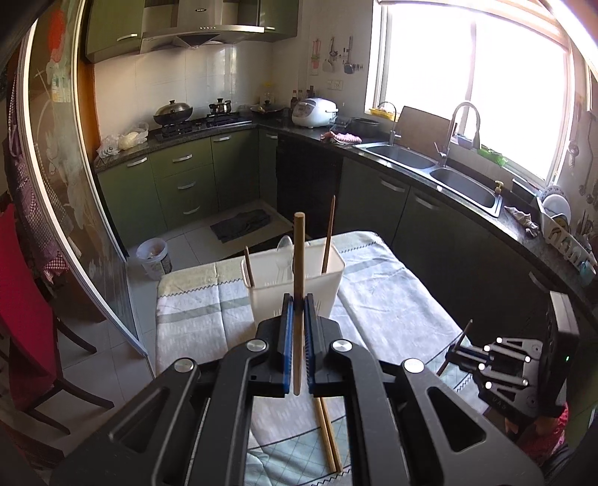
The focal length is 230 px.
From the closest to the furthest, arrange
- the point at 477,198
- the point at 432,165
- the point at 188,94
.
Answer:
the point at 477,198
the point at 432,165
the point at 188,94

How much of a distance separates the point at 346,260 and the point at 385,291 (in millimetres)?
129

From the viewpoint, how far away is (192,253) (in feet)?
5.252

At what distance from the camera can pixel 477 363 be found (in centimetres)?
16.9

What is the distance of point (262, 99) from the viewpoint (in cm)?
193.9

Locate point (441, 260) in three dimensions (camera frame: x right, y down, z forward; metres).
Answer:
(0.644, 0.066, 0.877)

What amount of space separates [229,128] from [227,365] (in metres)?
1.768

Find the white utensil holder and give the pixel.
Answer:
[293,289]

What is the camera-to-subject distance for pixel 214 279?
1.648 ft

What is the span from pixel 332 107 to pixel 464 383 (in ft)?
5.620

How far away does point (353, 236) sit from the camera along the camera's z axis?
0.651 meters

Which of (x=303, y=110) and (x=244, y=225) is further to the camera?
(x=244, y=225)

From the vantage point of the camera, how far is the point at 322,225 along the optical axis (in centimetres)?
151.1

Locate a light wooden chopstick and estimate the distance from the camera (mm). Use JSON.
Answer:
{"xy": [299, 261], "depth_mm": 117}

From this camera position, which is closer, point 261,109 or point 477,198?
point 477,198

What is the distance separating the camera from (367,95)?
1381 millimetres

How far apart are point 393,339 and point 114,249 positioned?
1670 millimetres

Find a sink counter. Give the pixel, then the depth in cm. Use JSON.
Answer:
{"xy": [448, 179], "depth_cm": 103.5}

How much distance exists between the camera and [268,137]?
5.228 feet

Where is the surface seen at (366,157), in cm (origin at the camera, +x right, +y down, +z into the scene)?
(33.2, -41.8, 101.0)
